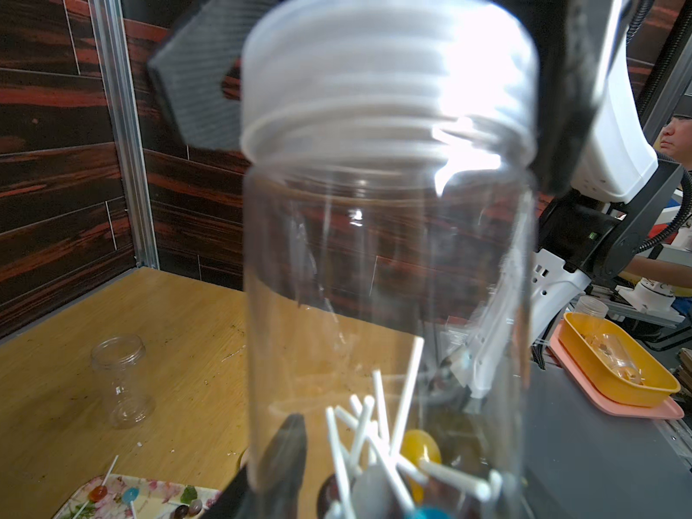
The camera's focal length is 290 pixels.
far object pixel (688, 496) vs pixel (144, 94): pixel (144, 94)
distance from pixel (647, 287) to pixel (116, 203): 160.5 cm
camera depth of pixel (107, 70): 64.2 cm
